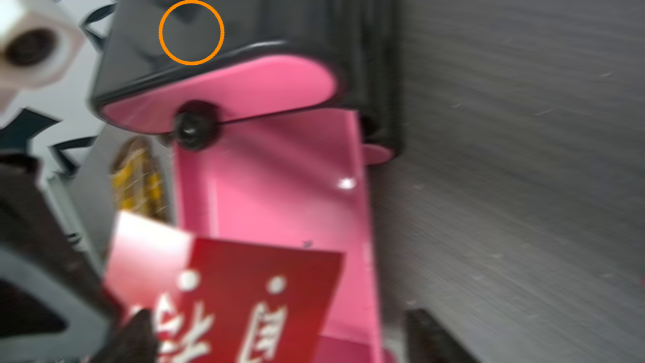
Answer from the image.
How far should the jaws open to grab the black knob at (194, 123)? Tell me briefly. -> The black knob at (194, 123) is approximately 1.1 in in width.
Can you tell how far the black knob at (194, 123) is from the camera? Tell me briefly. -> The estimated depth of the black knob at (194, 123) from the camera is 7.1 in.
